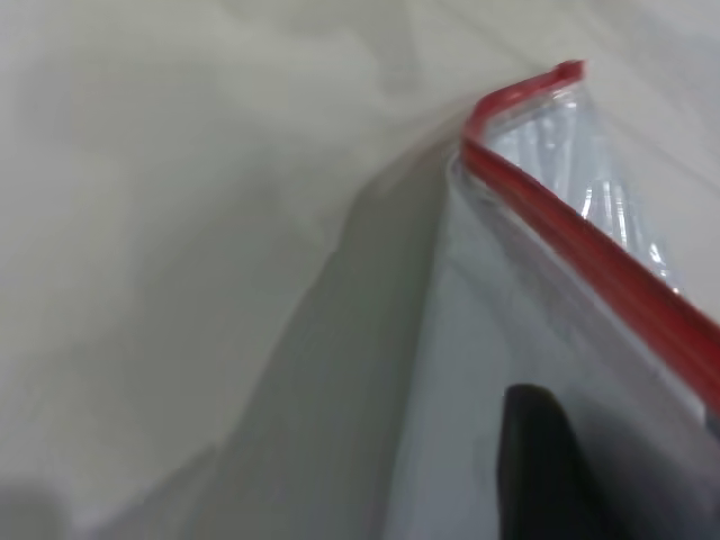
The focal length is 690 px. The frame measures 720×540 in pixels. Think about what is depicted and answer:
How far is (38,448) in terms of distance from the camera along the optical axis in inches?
6.82

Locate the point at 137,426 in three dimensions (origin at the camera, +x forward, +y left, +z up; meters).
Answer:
(0.190, 0.063, -0.041)

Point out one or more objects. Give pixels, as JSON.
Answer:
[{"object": "red zipper", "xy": [585, 241]}]

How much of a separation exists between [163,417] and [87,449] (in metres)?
0.02

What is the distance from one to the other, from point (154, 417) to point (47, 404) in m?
0.03

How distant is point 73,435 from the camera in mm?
179

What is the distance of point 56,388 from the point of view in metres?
0.18

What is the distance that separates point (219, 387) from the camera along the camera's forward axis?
0.665 feet

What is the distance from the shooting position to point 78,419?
18.1cm

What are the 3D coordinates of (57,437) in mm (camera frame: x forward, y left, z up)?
(177, 79, -40)

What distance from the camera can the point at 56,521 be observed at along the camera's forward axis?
17.4 centimetres

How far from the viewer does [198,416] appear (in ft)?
0.65

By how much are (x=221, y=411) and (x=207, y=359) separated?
16 millimetres

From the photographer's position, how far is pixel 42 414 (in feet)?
0.57
